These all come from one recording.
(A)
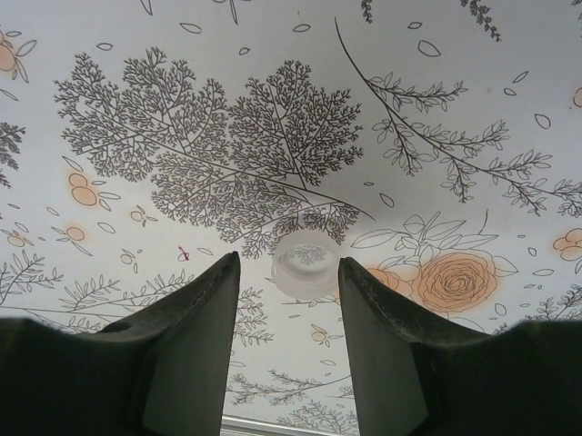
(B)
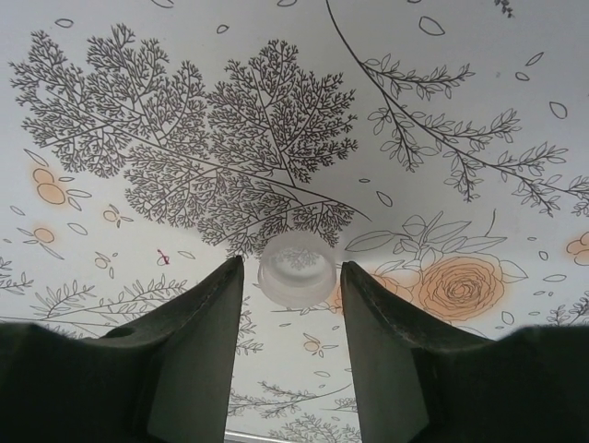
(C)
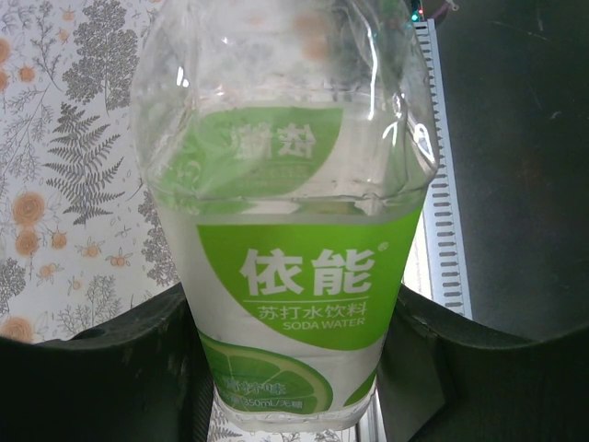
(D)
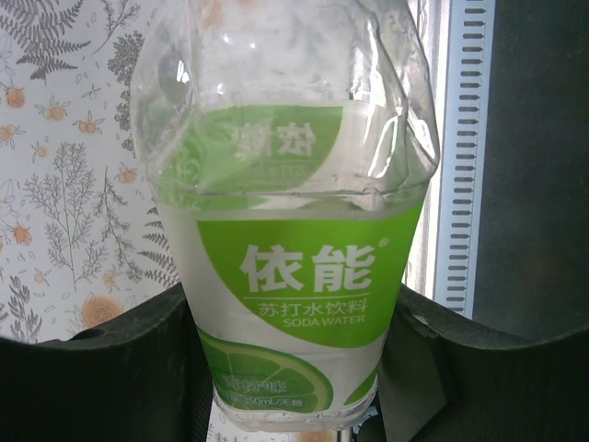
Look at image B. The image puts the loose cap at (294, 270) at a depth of 15.5cm.
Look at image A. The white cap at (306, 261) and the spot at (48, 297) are 14.9cm apart.
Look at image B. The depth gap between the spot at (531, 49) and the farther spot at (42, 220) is 4.8cm.
